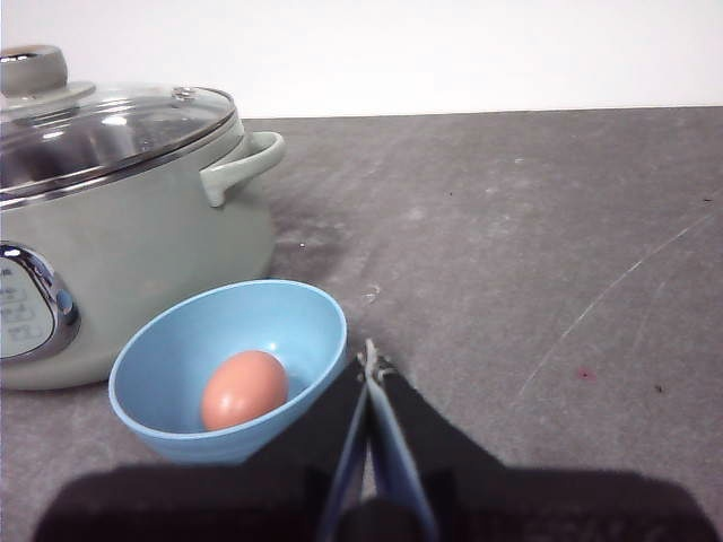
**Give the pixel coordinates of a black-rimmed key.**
This photo doesn't show any black-rimmed key.

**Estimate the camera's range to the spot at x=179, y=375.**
I'd estimate 0.292 m.

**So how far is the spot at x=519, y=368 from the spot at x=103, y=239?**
Looks like 0.244 m.

